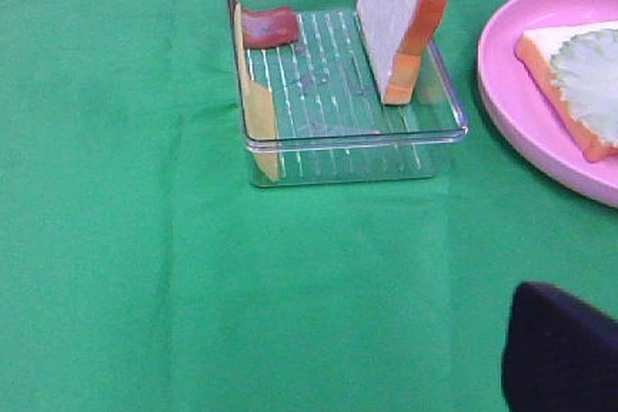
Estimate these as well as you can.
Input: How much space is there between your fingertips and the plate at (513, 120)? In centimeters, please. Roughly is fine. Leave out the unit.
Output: 37
